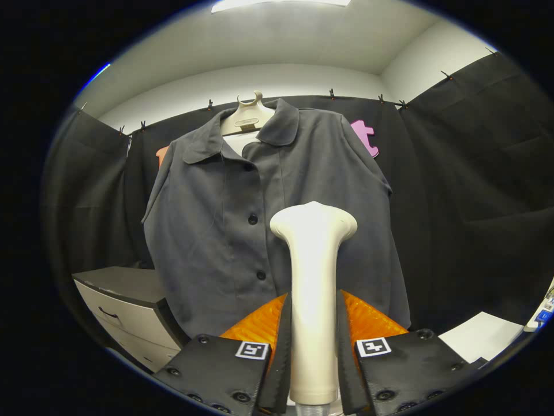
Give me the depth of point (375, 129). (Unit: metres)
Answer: 1.001 m
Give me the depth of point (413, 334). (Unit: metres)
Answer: 0.050 m
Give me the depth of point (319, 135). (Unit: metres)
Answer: 0.327 m
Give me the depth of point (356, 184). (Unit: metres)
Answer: 0.281 m
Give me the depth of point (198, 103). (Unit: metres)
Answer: 1.513 m
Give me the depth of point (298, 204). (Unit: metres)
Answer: 0.297 m
